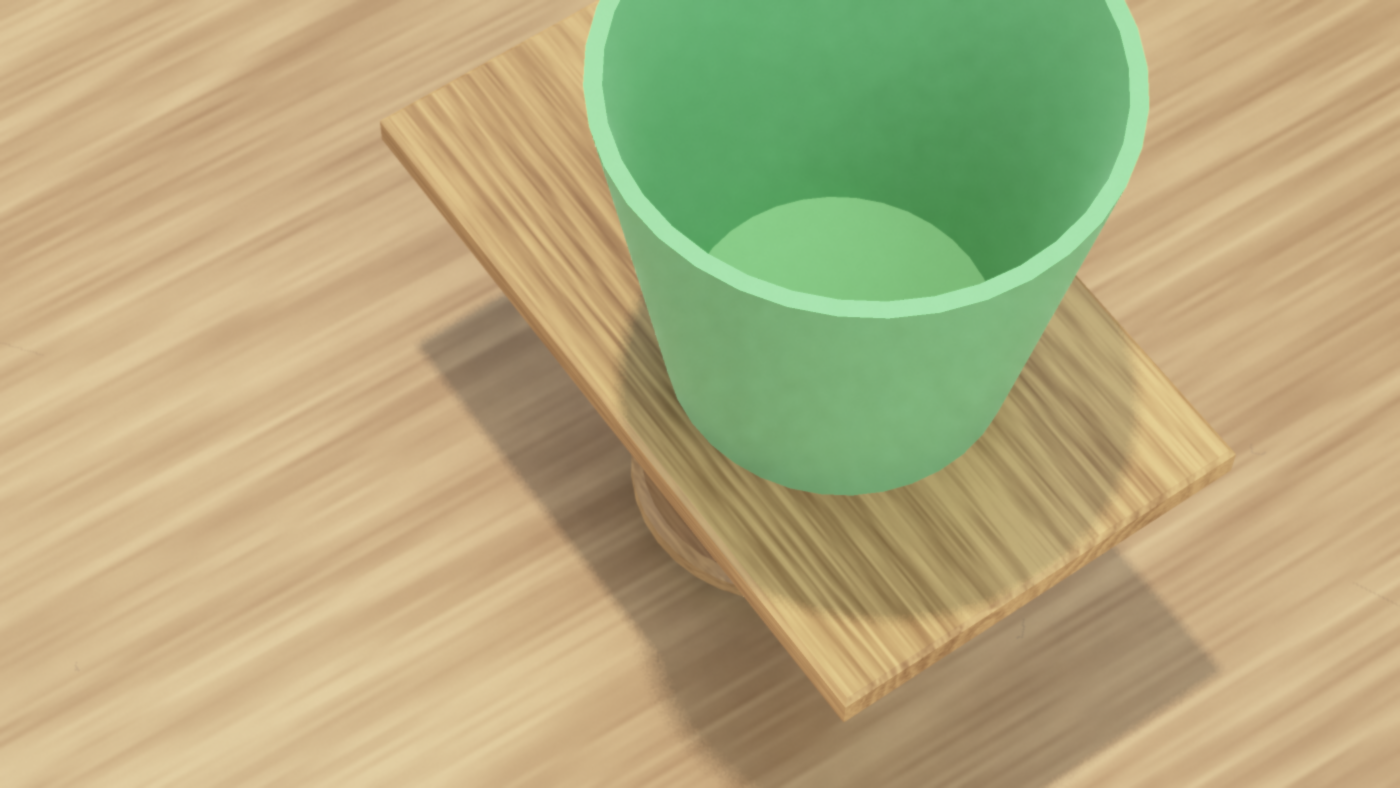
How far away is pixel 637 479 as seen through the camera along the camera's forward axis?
2.167 ft

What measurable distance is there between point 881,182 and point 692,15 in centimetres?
6.3

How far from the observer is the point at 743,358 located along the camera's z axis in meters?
0.536

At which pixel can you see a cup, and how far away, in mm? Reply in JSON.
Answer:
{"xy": [859, 208], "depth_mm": 610}

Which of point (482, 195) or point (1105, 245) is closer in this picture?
point (482, 195)

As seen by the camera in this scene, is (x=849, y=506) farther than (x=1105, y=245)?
No

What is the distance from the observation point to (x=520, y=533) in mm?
662

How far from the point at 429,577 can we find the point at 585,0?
144mm

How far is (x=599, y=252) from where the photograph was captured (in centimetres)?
60.9

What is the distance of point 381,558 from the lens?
2.160 feet

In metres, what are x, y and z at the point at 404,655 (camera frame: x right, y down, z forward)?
(-0.057, 0.051, 0.648)

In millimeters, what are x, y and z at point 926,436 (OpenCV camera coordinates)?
(38, 7, 564)

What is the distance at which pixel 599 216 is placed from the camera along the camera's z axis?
2.012 ft

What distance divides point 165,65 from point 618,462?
0.138 meters

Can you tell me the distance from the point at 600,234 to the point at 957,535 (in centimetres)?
8.8

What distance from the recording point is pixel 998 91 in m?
0.575

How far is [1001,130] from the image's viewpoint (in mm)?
580
